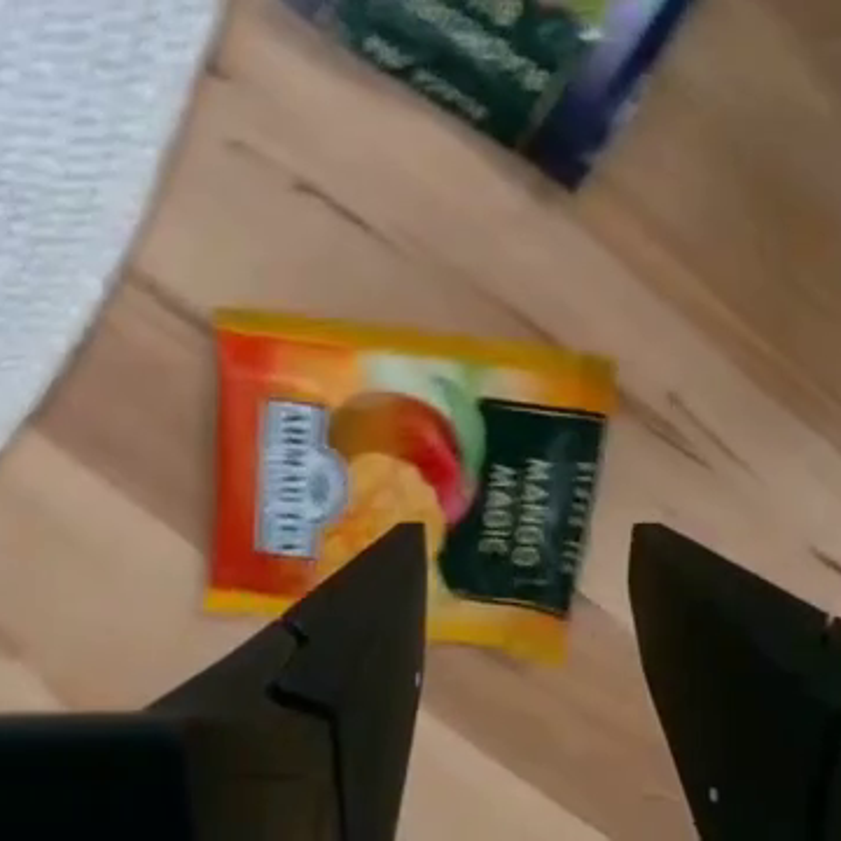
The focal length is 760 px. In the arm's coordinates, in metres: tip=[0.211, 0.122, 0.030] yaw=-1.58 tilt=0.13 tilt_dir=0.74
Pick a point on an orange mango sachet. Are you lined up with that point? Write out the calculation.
Orange mango sachet: at (405, 487)
Where the gripper would land: (540, 464)
Offset right in the image: about -0.027 m
Offset up in the image: about -0.005 m
Image right, in the arm's axes = (cos(yaw), sin(yaw)) = (cos(-1.58), sin(-1.58)) = (-0.009, -1.000)
Image up, in the arm's axes = (-sin(yaw), cos(yaw)) = (1.000, -0.009)
Move = offset right * image right + offset up * image up = -0.027 * (-0.009, -1.000) + (-0.005) * (1.000, -0.009) = (-0.005, 0.027) m
Goal = tip + move = (0.211, 0.122) + (-0.005, 0.027) = (0.206, 0.149) m
Distance to move = sqrt((-0.005)^2 + 0.027^2) = 0.027 m
Lined up (within 0.02 m)? 0.027 >= 0.02, so no
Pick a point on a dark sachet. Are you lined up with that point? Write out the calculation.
Dark sachet: at (503, 66)
Where the gripper would land: (540, 464)
Offset right in the image: about -0.009 m
Offset up in the image: about 0.071 m
Image right, in the arm's axes = (cos(yaw), sin(yaw)) = (cos(-1.58), sin(-1.58)) = (-0.009, -1.000)
Image up, in the arm's axes = (-sin(yaw), cos(yaw)) = (1.000, -0.009)
Move = offset right * image right + offset up * image up = -0.009 * (-0.009, -1.000) + 0.071 * (1.000, -0.009) = (0.071, 0.008) m
Goal = tip + move = (0.211, 0.122) + (0.071, 0.008) = (0.282, 0.130) m
Distance to move = sqrt(0.071^2 + 0.008^2) = 0.071 m
Lined up (within 0.02 m)? 0.071 >= 0.02, so no
